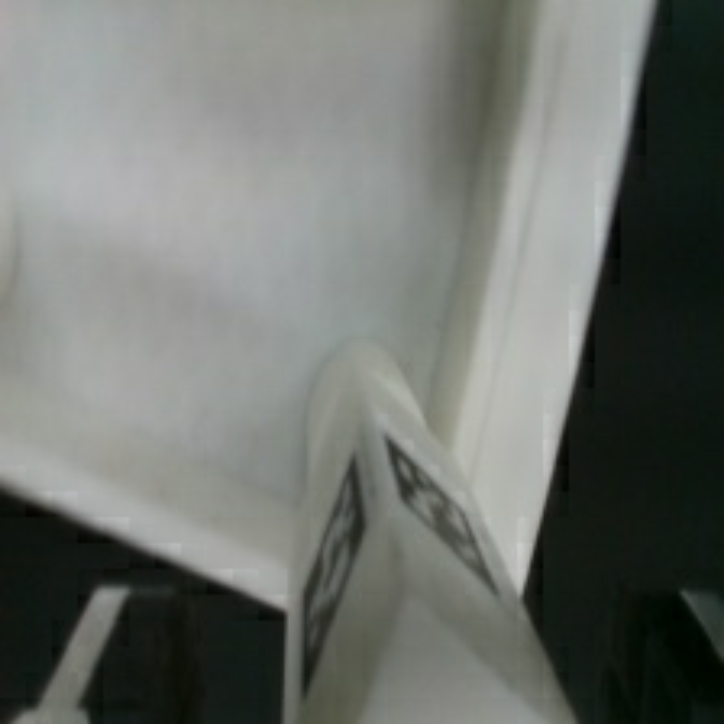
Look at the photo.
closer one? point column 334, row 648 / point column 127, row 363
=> Point column 334, row 648.
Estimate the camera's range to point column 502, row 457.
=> About 134 mm.
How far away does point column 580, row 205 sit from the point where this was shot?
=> About 128 mm.
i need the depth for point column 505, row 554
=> About 137 mm.
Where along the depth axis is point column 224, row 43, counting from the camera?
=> About 138 mm.
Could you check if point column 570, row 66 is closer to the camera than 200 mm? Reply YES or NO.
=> YES.
